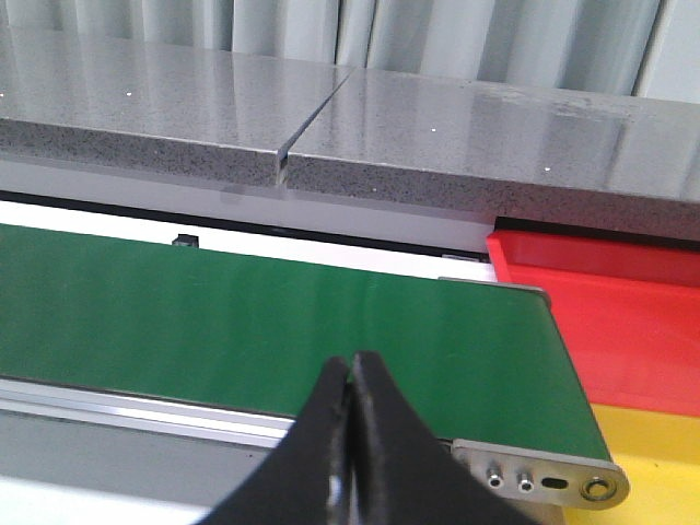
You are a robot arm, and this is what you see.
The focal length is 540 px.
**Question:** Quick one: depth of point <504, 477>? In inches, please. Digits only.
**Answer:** 9.7

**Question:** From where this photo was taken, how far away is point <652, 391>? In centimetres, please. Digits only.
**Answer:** 39.9

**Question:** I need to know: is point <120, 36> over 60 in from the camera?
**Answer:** No.

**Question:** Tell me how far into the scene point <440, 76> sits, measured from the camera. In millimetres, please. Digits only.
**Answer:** 1145

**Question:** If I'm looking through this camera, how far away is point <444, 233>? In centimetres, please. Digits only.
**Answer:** 56.2

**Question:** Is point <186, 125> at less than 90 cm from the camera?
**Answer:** Yes.

